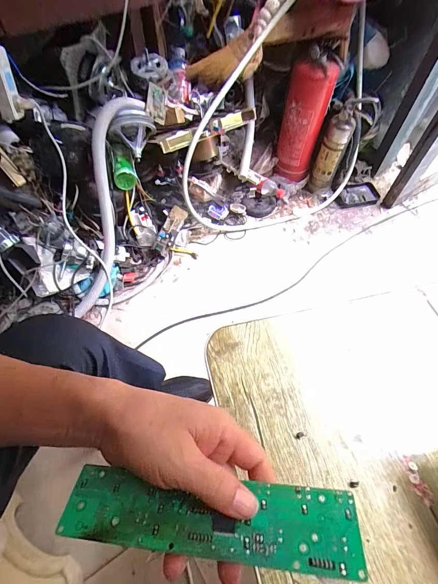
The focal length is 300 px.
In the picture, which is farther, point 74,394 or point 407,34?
point 407,34

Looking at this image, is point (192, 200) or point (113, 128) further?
point (192, 200)

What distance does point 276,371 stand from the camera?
38.1 cm

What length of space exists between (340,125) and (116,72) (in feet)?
2.454

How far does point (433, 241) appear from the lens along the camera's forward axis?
1.135 meters

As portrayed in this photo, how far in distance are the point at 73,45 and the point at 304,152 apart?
31.41 inches

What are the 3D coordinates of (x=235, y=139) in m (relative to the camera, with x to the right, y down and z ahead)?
(0.059, -0.557, 1.083)

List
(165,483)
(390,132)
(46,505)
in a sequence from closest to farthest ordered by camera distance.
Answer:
(165,483)
(46,505)
(390,132)

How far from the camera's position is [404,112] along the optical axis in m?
1.104

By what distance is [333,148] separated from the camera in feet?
3.554

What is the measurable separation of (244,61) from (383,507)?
1103 millimetres

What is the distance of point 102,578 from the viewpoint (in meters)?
0.620

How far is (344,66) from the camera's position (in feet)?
3.211

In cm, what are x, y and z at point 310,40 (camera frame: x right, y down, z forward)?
(28.7, -79.1, 93.3)

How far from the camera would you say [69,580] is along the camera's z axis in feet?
1.925

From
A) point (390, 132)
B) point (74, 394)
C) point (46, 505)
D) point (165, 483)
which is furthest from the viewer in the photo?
point (390, 132)

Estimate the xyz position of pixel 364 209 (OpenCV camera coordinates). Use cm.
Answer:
(59.2, -33.6, 120.9)

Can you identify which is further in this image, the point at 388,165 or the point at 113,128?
the point at 388,165

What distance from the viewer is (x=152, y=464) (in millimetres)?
201

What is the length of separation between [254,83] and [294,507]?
3.938ft

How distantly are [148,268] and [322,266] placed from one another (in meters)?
0.610

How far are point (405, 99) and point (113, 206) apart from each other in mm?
1104

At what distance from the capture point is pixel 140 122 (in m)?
0.876
